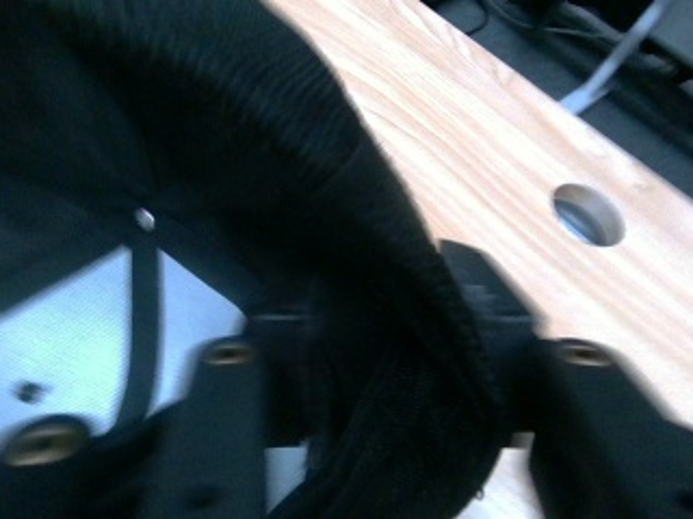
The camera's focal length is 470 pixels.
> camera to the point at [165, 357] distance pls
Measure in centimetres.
It's about 18.6 cm away.
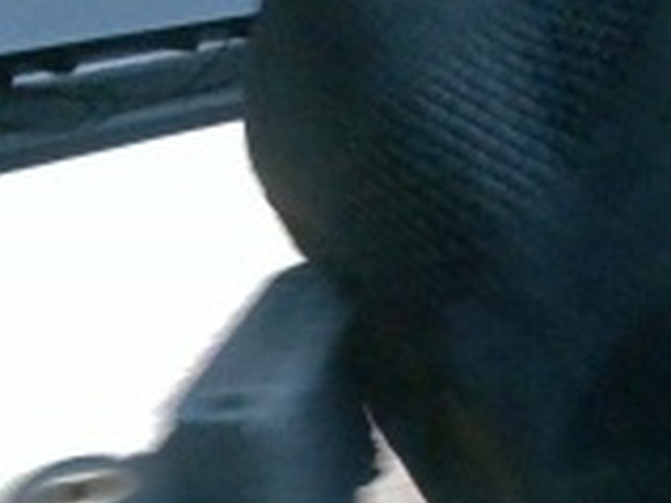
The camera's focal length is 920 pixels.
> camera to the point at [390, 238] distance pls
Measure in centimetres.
It's about 9.7 cm away.
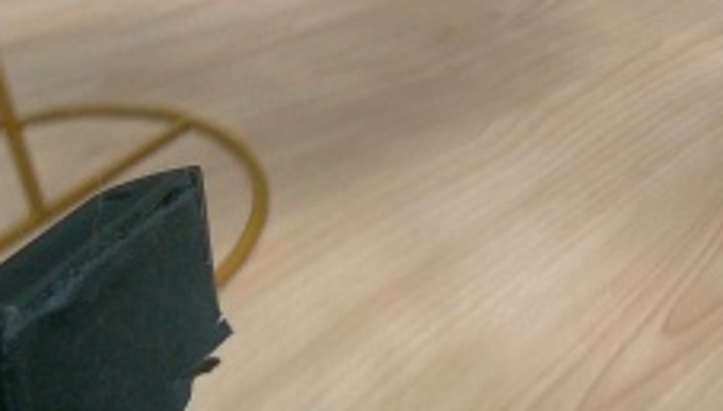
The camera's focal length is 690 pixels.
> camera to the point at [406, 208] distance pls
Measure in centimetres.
It's about 27.9 cm away.
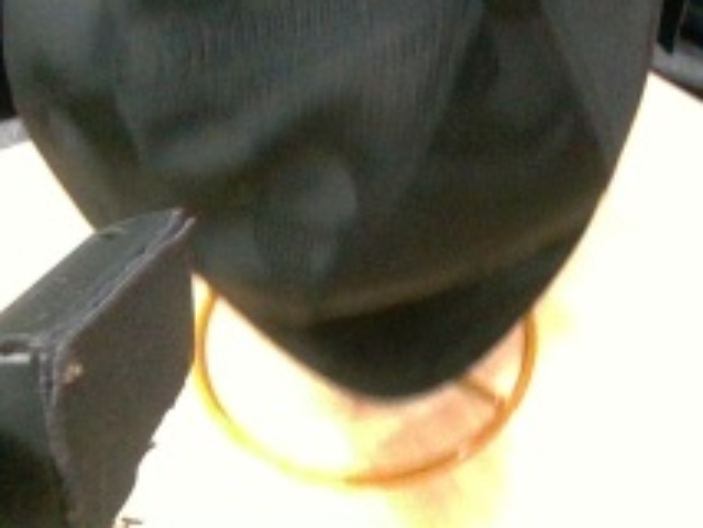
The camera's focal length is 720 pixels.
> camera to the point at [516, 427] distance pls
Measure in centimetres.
It's about 30.3 cm away.
